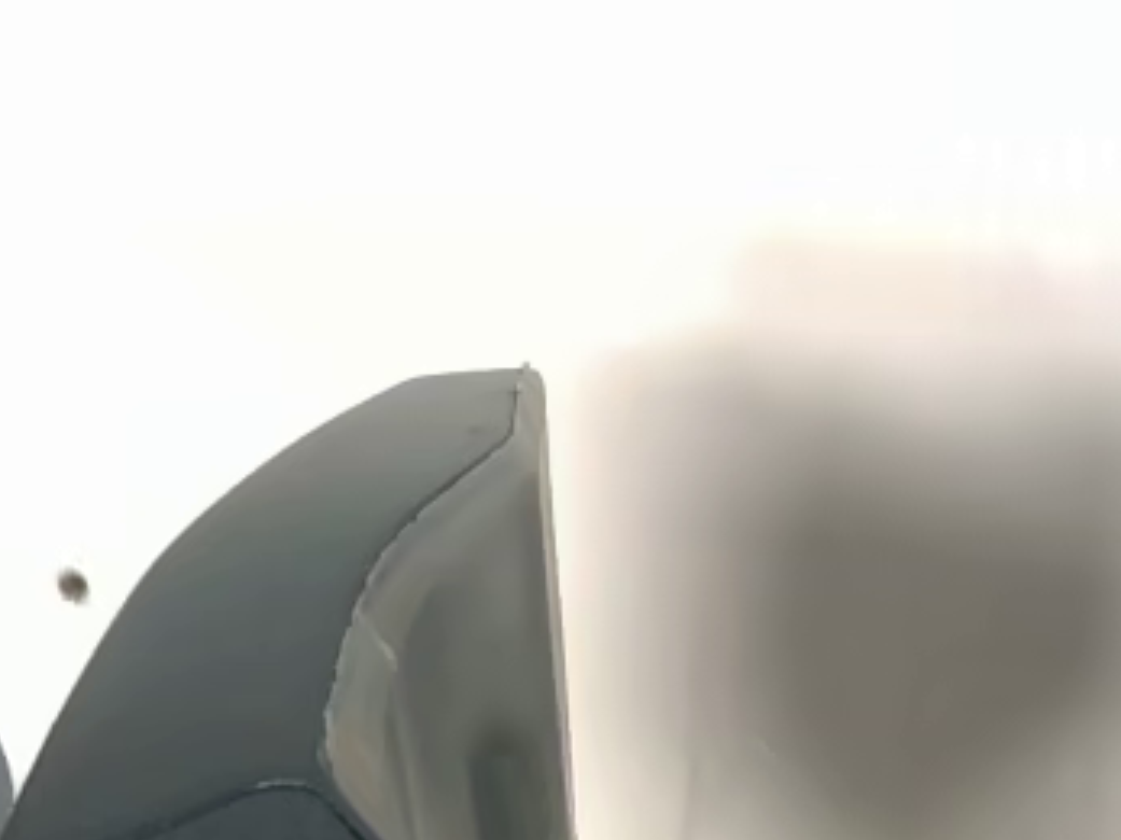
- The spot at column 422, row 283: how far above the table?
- It's 0.0 cm up.
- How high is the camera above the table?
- It's 24.5 cm up.
